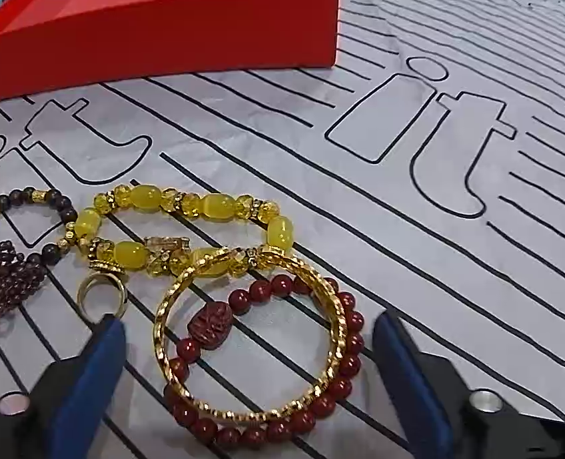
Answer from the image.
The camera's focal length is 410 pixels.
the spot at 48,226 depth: 16.3 cm
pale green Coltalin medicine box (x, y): Not in this picture
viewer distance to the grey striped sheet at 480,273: 14.6 cm
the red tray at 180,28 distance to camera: 19.5 cm
